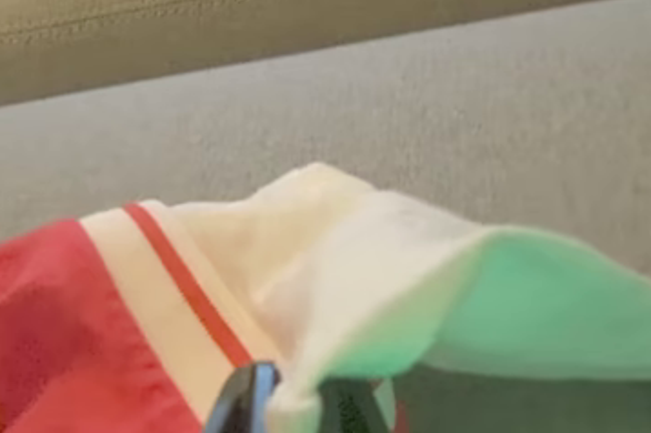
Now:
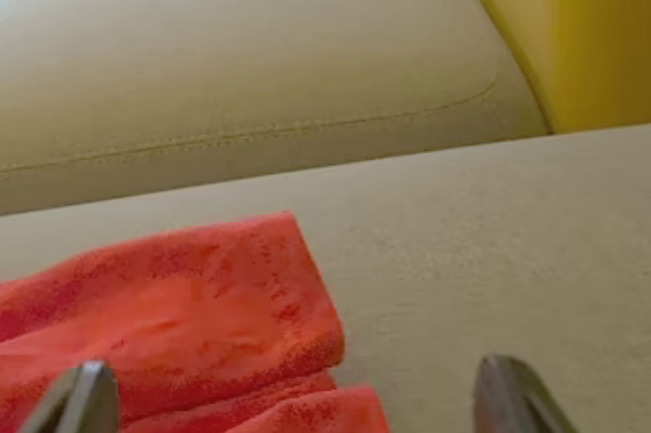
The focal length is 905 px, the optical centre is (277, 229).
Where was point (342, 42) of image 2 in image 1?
out of view
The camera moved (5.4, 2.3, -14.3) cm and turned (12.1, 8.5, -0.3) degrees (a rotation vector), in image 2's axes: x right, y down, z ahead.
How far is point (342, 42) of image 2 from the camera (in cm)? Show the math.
In image 1: out of view, so can't triangulate
Depth ≈ 66.4 cm
